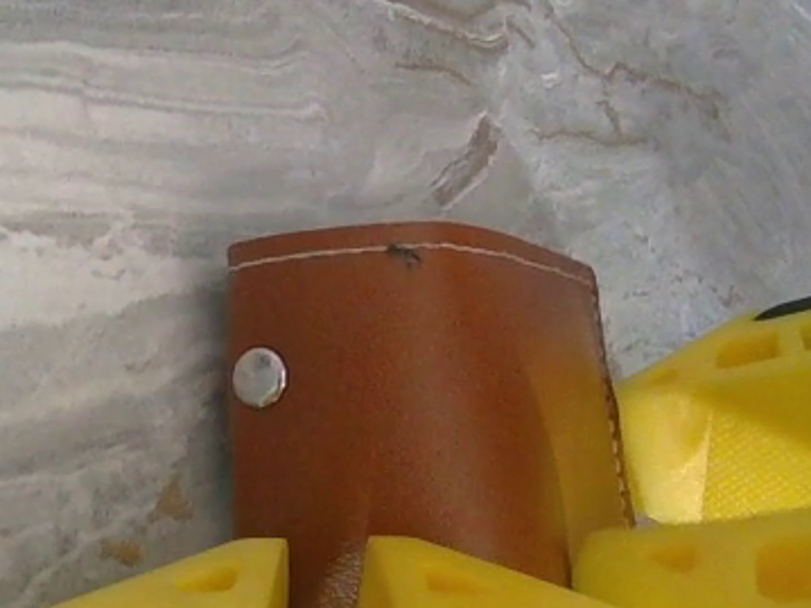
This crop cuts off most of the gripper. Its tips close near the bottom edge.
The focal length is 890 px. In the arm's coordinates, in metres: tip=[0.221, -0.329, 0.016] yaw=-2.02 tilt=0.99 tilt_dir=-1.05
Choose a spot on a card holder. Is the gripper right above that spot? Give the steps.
Card holder: pixel (421, 385)
Going straight down, the gripper lands at: (330, 583)
Gap right in the picture ≈ 0.006 m
Gap up in the picture ≈ 0.020 m
Picture right, in the arm's axes = (cos(yaw), sin(yaw)) = (cos(-2.02), sin(-2.02)) = (-0.434, -0.901)
Picture up, in the arm's axes = (-sin(yaw), cos(yaw)) = (0.901, -0.434)
Move = gap right × picture right + gap up × picture up = 0.006 × (-0.434, -0.901) + 0.020 × (0.901, -0.434) = (0.015, -0.014) m
New position = tip + move = (0.221, -0.329) + (0.015, -0.014) = (0.236, -0.343) m
Length of the move = √(0.015² + (-0.014)²) = 0.021 m
Lined up (within 0.02 m)? 0.021 ≥ 0.02, so no
